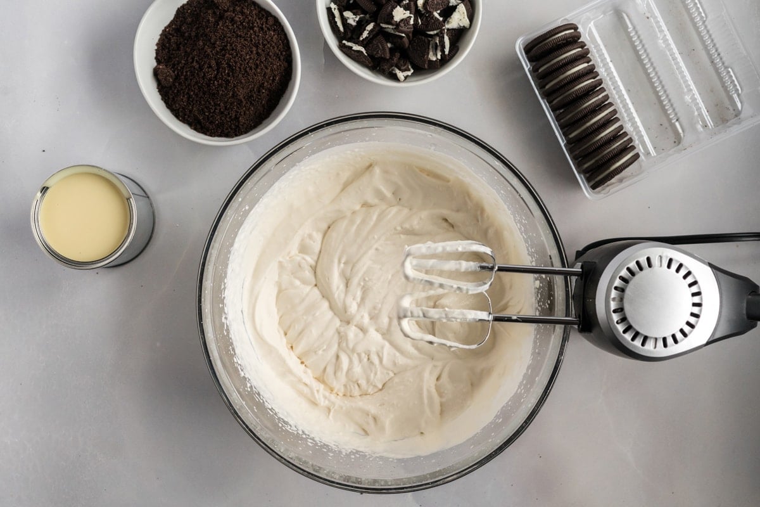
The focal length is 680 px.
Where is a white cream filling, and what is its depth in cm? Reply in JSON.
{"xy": [354, 296], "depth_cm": 52.0}
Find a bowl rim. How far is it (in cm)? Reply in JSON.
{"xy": [211, 239], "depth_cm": 48.6}
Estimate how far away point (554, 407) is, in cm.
54.5
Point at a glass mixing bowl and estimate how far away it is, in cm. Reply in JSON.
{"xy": [365, 463], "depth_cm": 51.0}
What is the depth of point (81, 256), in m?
0.515
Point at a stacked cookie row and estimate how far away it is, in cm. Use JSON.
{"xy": [581, 105], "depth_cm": 50.6}
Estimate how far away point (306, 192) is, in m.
0.528
